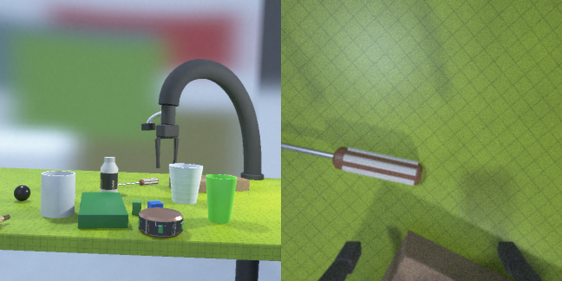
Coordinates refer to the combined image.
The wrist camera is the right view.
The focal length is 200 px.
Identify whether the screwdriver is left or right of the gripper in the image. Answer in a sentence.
Horizontally, the screwdriver is offset from the gripper to the left.
